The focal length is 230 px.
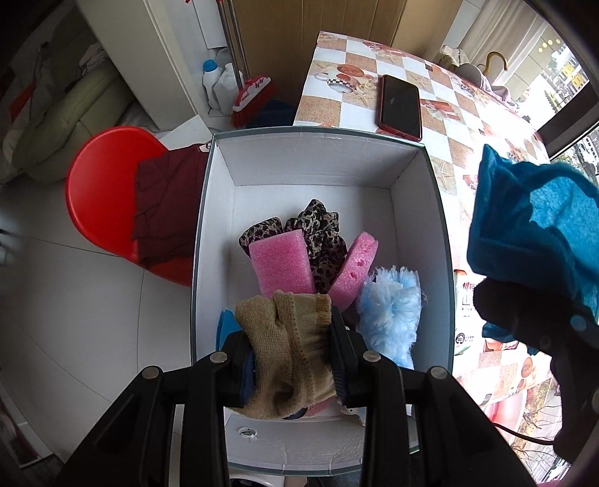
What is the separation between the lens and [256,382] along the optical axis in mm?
86

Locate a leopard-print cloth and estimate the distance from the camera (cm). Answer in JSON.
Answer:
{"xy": [322, 232], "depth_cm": 22.2}

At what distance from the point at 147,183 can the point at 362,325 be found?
597mm

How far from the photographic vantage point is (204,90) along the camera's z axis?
82.4cm

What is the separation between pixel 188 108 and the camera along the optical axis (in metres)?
0.790

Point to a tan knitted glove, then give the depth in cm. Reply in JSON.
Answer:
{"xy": [288, 348], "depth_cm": 9.2}

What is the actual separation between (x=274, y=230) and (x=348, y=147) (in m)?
0.110

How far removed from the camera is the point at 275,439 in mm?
168

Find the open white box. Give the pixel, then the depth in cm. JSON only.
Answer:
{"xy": [315, 165], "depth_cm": 23.4}

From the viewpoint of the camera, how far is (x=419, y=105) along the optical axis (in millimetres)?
302

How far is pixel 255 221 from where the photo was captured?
26.3 centimetres

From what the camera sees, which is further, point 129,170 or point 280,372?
point 129,170

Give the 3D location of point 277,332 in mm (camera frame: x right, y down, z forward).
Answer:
(-7, 33, 93)

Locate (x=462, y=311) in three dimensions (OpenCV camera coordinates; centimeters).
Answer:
(17.3, 5.7, 18.6)

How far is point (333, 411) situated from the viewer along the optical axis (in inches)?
8.52

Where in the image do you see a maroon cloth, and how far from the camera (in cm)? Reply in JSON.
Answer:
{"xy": [165, 202], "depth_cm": 51.8}

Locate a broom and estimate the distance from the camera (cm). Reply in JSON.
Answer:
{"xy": [251, 90], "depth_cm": 71.6}

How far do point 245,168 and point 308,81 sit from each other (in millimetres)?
229

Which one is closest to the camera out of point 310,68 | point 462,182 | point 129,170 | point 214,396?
point 214,396

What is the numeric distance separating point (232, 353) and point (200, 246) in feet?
0.338

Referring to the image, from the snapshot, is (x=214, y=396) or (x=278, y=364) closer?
(x=214, y=396)

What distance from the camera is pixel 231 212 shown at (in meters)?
0.262

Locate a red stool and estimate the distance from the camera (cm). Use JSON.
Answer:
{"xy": [105, 194], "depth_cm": 39.5}
